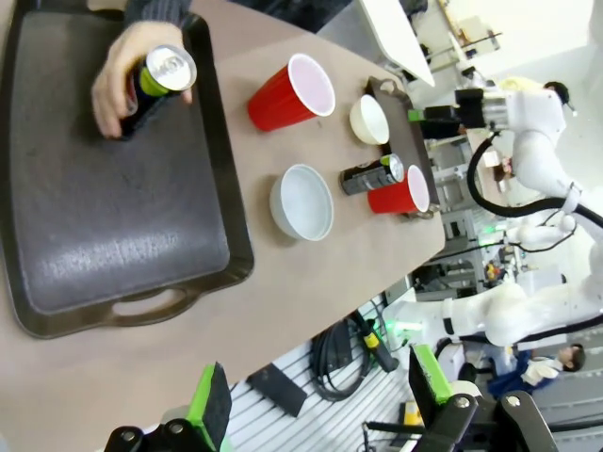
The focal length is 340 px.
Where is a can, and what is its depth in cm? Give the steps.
Pixel: (380, 173)
Edge pixels: (368, 163), (376, 188)
Span in the image = sqrt((376 - 368)**2 + (188 - 163)**2) = 26 px
Physical span ~ 4.6 cm
Depth = focal length * physical span / span in the image = 340 * 4.6 / 26 = 60.2 cm
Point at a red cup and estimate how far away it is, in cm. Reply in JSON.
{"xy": [298, 94], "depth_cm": 41.6}
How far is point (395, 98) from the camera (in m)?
0.958
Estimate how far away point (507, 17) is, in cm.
370.2
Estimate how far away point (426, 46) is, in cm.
446.3
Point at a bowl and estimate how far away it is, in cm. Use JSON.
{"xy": [300, 195], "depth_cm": 53.2}
